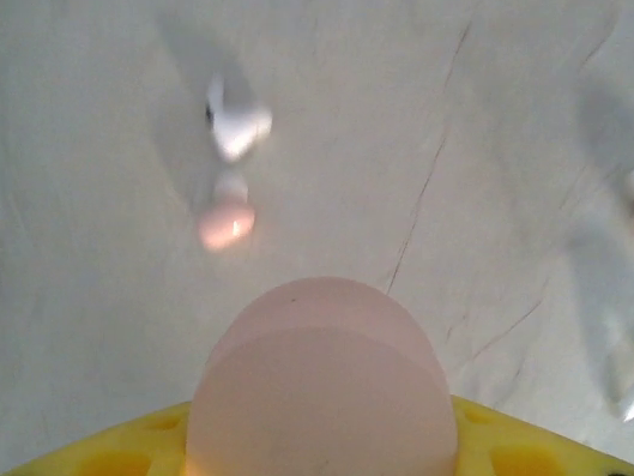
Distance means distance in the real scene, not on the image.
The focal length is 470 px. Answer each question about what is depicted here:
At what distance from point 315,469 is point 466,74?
0.522 feet

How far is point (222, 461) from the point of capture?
6.5cm

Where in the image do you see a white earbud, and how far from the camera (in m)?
(235, 128), 0.168 m

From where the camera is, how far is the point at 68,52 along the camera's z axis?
0.19 meters

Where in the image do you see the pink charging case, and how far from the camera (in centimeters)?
(321, 422), 6.4 centimeters

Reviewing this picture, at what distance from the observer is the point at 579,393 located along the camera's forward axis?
16.0 cm

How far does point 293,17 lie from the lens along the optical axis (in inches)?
7.39

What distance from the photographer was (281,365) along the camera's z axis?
2.57 inches

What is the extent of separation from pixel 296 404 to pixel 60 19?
202 mm

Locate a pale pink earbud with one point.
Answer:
[225, 222]

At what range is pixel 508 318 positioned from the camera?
16.5cm

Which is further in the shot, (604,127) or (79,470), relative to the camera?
(604,127)

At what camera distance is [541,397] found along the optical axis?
160 millimetres

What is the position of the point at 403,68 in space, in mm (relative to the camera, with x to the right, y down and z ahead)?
(33, -65, 181)

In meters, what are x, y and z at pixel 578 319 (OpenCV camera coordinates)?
(0.091, 0.028, 0.163)

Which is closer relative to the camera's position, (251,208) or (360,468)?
(360,468)

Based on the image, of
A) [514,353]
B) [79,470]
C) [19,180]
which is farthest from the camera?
[19,180]

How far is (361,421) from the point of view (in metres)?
0.06

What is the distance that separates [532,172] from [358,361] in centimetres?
13.6

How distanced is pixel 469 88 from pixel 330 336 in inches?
5.65
